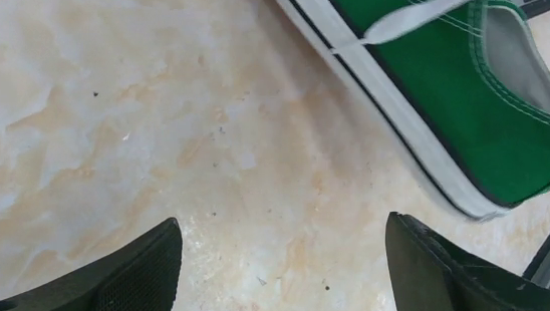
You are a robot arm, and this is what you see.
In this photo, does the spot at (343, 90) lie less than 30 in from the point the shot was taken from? Yes.
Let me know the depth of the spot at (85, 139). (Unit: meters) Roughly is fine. Around 0.20 m.
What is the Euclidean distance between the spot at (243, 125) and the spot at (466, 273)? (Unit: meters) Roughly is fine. Approximately 0.17 m.
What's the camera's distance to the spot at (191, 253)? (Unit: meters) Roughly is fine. The camera is 0.22 m from the spot at (191, 253).
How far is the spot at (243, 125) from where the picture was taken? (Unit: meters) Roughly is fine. That's 0.25 m.
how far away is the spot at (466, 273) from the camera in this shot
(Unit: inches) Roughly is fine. The camera is 4 in from the spot at (466, 273).
